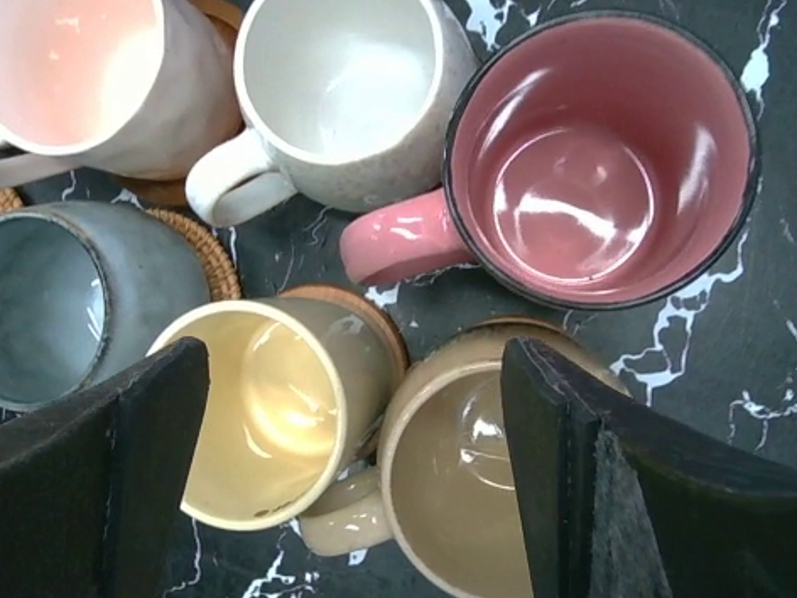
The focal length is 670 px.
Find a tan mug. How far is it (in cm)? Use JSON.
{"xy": [439, 495], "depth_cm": 27.0}
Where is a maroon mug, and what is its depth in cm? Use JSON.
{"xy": [600, 174], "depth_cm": 30.0}
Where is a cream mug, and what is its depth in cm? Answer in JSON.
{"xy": [97, 70], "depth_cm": 30.7}
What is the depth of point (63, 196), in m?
0.364
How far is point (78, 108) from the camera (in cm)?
30.0
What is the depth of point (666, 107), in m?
0.213
